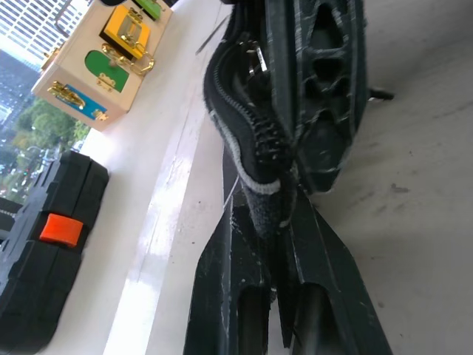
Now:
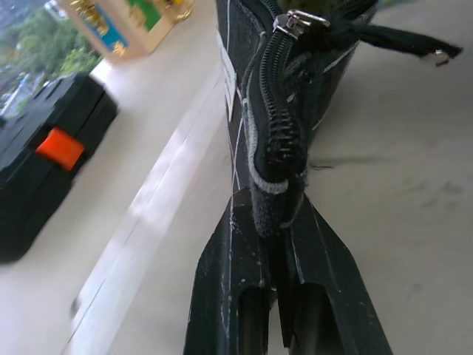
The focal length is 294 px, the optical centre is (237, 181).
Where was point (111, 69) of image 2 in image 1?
[99, 135]
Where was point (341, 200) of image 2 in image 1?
hidden
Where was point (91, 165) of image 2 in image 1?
[95, 234]
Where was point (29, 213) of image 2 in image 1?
[46, 298]
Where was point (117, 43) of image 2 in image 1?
[97, 111]
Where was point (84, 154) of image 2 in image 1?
[85, 227]
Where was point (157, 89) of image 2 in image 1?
[137, 145]
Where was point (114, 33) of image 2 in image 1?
[91, 104]
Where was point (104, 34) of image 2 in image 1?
[83, 107]
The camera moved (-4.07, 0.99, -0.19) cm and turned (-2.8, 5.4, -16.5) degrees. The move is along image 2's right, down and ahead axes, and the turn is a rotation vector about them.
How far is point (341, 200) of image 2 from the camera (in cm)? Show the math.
Match in image 1: hidden, so can't triangulate
Depth by eye ≈ 15.4 cm
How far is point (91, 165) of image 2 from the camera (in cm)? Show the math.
Match in image 1: (95, 234)
Lens distortion: small
With the camera's turn undone = (95, 234) rotated by (2.8, -5.4, 16.5) degrees = (52, 173)
Disparity in x = 52 - 91 = -39 px
Pixels from centre = 52 - 237 = -185 px
Depth = (focal length · move right - pixels from centre · move ahead) / disparity = (294 · (-4.07) - (-185) · (-0.19)) / (-39) = (-1196.58 - 35.15) / (-39) = -1231.73 / (-39) = 31.6 cm
